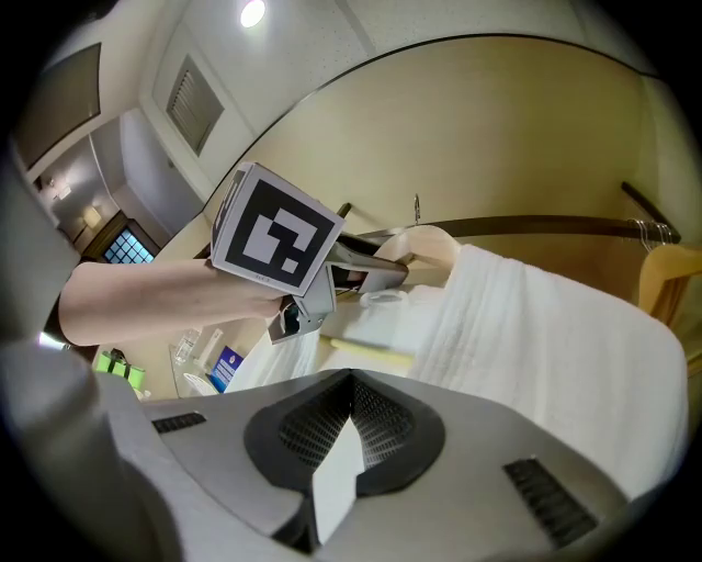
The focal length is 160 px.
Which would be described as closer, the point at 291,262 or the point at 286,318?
the point at 291,262

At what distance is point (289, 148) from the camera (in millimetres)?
360

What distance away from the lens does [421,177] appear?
0.33 meters

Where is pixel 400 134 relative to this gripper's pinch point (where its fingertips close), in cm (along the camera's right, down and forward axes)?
(10.9, -36.9, 16.6)

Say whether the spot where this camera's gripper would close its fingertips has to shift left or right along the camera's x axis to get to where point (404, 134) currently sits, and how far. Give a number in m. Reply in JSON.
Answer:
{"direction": "right", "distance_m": 0.115}

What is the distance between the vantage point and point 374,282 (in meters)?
0.17

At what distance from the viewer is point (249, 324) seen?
0.74 meters

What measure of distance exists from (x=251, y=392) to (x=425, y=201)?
1.529ft

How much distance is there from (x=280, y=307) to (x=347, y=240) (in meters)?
0.12

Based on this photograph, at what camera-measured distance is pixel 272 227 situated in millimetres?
88

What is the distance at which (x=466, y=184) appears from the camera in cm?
30.3

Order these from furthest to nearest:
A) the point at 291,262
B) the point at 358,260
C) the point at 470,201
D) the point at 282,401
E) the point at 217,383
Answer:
the point at 217,383
the point at 470,201
the point at 358,260
the point at 291,262
the point at 282,401

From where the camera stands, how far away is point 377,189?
1.289ft

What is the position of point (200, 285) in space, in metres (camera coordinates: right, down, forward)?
(-0.120, 0.001, 0.104)

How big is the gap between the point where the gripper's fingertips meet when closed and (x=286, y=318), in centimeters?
8.7

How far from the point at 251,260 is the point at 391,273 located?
0.426 ft

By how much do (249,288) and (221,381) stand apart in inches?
26.63

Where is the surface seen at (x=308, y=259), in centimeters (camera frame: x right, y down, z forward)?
(-2.9, -1.6, 10.8)

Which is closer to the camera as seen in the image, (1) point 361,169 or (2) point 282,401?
(2) point 282,401

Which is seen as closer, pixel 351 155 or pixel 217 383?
pixel 351 155

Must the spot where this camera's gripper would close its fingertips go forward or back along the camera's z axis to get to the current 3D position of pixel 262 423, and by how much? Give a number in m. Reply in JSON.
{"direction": "back", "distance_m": 0.061}

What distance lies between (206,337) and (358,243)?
906mm

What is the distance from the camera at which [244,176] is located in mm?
69

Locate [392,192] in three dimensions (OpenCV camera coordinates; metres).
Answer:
(0.101, -0.234, 0.387)

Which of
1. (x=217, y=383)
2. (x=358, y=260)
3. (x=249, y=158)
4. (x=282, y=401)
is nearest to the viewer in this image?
(x=282, y=401)

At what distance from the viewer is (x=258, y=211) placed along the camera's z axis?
0.08 meters

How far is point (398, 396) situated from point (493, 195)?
18.10 inches
